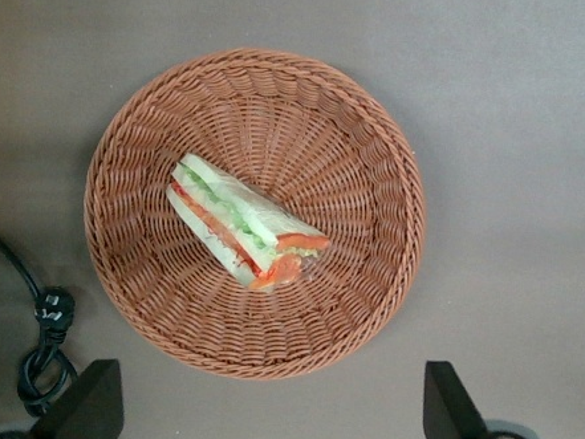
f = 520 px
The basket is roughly 29 centimeters across.
